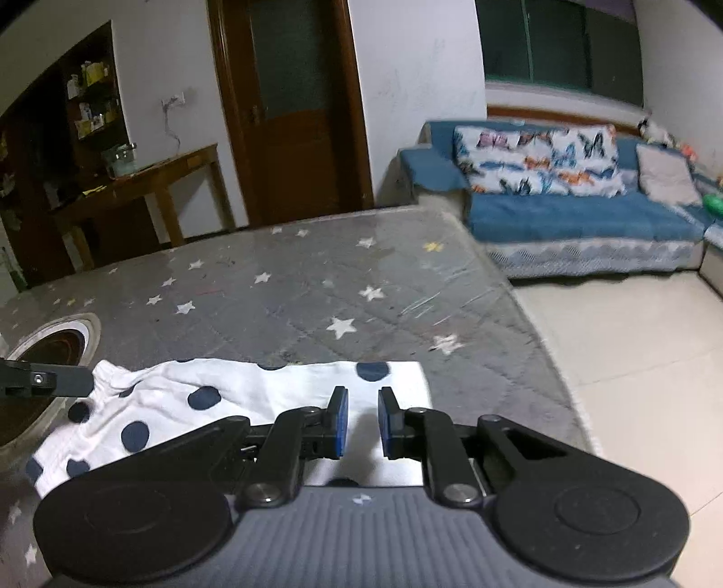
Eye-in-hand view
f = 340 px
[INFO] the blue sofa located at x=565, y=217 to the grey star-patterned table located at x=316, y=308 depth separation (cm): 94
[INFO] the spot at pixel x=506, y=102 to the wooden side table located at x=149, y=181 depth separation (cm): 68
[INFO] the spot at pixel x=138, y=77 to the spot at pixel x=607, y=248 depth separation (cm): 24
